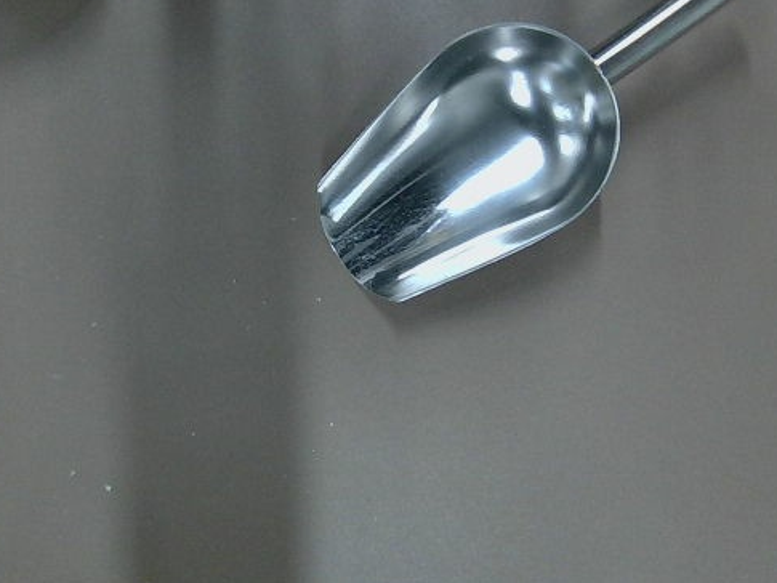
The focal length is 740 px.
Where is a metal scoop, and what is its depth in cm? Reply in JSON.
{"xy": [478, 160], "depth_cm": 34.5}
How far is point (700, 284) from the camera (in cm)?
36.7
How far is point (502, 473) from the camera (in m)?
0.369
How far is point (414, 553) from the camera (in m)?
0.370
